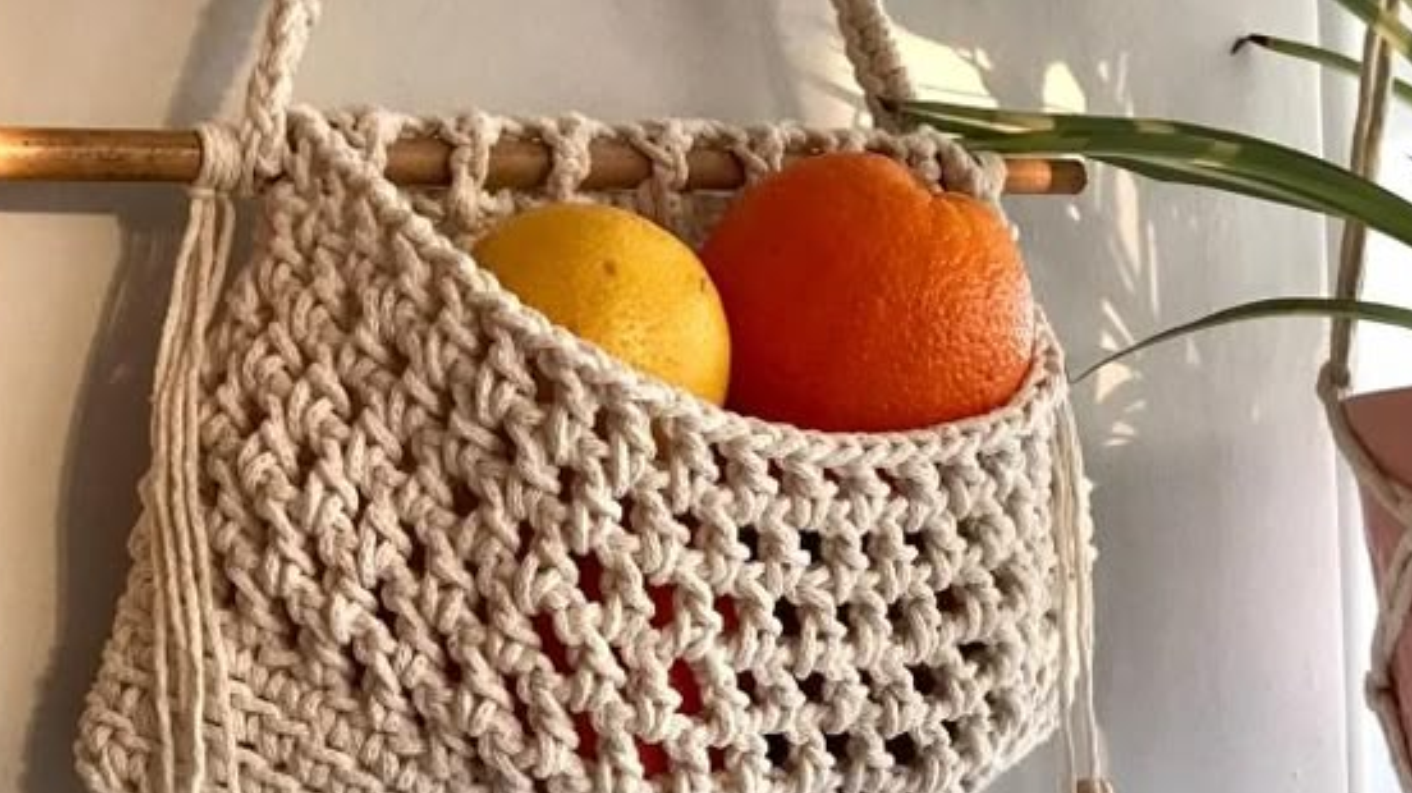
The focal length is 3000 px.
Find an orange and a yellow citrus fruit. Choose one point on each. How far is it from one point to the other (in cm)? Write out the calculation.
Orange: pixel (868, 298), depth ≈ 77.2 cm
Yellow citrus fruit: pixel (617, 290), depth ≈ 75.2 cm
Difference in the image plane ≈ 6.3 cm
Depth difference = 77.2 - 75.2 = 2.0 cm
Total distance = sqrt(difference in the image plane^2 + depth difference^2) = sqrt(6.3^2 + 2.0^2) = 6.6 cm
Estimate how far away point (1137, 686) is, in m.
0.970
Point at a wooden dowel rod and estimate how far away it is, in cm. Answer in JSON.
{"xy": [400, 159], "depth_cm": 78.3}
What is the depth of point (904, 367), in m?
0.779
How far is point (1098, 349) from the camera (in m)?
0.956
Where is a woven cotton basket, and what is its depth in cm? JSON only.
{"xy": [571, 566], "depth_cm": 74.7}
